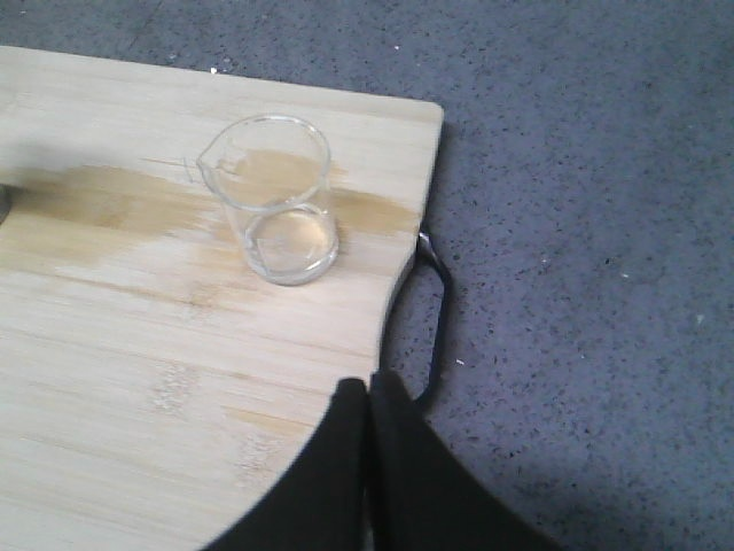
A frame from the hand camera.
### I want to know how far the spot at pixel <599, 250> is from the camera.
11.1 in

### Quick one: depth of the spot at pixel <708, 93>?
13.3 in

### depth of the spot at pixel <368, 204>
10.9 in

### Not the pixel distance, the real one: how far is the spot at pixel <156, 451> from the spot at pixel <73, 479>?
1.2 in

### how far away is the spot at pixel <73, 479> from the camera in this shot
8.3 in

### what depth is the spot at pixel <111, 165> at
11.7 in

